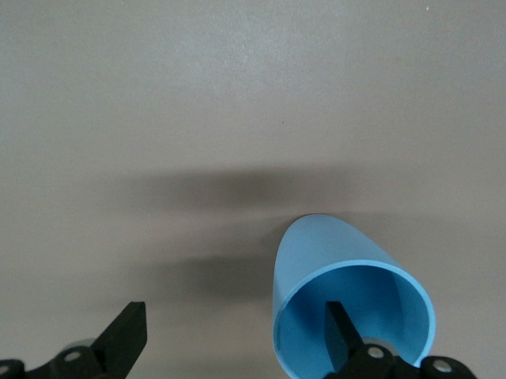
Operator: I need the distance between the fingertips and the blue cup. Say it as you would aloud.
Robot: Six centimetres
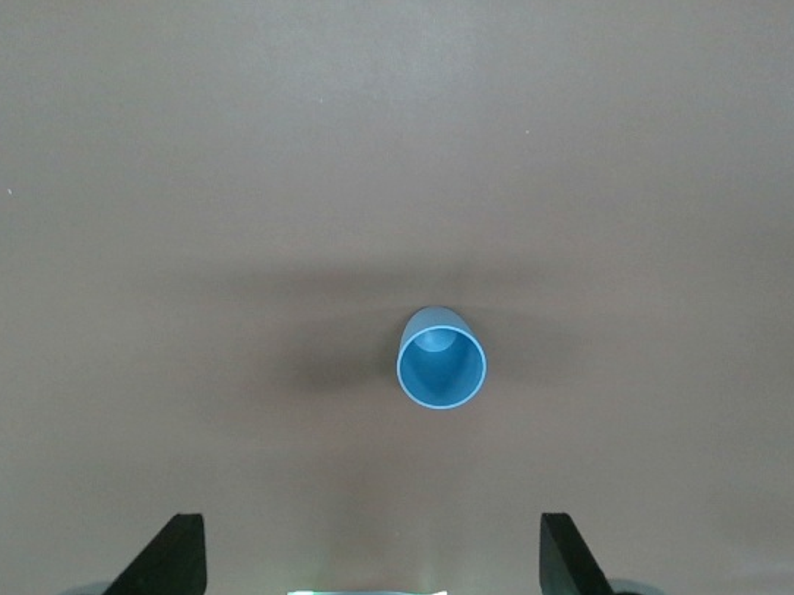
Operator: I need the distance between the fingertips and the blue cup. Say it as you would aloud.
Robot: Forty-two centimetres
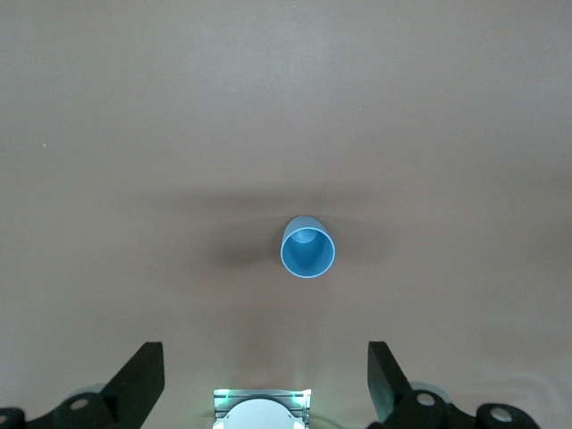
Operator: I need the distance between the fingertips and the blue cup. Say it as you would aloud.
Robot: Forty-two centimetres
